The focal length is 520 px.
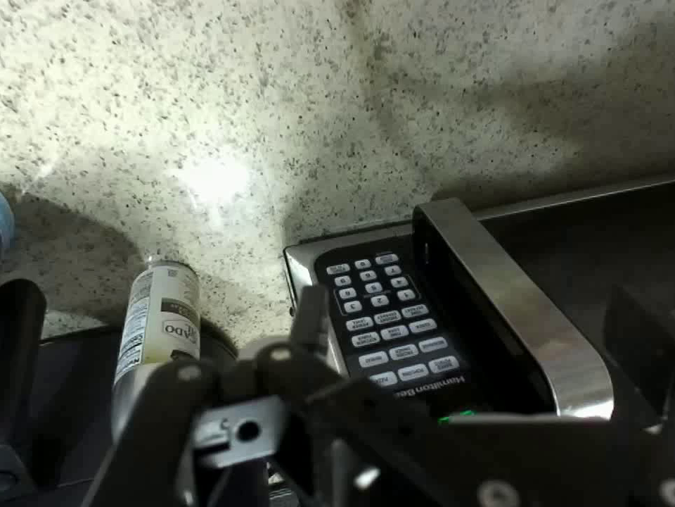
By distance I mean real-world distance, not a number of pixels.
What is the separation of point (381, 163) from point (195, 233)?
15.8cm

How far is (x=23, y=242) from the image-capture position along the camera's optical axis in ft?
1.286

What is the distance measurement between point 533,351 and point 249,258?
0.854 ft

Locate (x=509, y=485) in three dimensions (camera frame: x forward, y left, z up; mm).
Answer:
(69, -24, -32)

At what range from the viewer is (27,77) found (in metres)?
0.336

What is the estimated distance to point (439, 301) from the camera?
0.338 m

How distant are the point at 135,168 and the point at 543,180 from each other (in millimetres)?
345

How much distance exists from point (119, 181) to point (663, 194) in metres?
0.440

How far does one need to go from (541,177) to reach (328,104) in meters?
0.213

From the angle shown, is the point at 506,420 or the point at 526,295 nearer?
the point at 506,420

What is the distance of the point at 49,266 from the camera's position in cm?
40.6

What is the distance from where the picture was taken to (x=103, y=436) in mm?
348

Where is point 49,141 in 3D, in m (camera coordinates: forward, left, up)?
(0.359, 0.191, 0.074)

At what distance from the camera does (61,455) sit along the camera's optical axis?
339 millimetres

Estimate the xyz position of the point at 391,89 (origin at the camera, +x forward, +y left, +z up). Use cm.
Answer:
(38.6, -4.1, 12.3)

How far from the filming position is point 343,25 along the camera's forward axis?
355 millimetres

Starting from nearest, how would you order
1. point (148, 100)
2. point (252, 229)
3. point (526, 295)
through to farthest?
1. point (526, 295)
2. point (148, 100)
3. point (252, 229)

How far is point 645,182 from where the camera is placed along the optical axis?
0.455 metres

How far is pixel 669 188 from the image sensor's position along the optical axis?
0.437 m

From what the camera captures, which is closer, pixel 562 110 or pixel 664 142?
pixel 562 110

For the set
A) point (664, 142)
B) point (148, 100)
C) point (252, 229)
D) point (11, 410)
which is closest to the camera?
point (11, 410)

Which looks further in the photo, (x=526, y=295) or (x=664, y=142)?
(x=664, y=142)
